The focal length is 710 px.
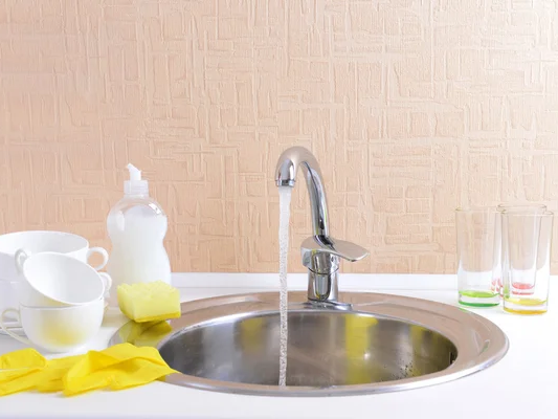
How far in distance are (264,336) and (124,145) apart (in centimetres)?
47

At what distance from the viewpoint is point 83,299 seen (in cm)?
105

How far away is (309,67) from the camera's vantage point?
1.35 metres

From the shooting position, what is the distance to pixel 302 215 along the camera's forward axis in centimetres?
138

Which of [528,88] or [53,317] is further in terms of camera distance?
[528,88]

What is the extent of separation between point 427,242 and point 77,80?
29.5 inches

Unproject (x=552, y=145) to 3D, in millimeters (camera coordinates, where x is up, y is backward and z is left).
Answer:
(121, -1338, -513)

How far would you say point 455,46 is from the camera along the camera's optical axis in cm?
133

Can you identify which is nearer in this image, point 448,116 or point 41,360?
point 41,360

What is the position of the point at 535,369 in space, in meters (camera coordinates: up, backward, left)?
(-0.21, -0.93, -0.33)

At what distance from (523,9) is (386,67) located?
27 centimetres

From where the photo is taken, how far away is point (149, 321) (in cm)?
112

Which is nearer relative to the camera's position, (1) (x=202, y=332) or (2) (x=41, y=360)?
(2) (x=41, y=360)

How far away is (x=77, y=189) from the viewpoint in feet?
4.57

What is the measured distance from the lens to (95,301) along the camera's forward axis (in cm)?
98

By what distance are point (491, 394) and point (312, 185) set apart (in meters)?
0.51

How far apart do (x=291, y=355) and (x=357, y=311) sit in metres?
0.14

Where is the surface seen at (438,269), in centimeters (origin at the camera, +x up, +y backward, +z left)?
(-12, -138, -31)

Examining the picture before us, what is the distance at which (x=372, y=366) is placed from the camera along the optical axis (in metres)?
1.23

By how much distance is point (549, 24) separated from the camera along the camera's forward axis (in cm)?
132

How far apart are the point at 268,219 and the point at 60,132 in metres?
0.45
